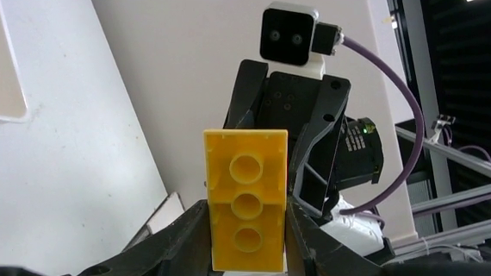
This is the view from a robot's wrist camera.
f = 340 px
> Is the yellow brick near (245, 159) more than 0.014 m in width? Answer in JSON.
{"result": true}
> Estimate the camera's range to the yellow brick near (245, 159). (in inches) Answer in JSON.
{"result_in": 5.3}
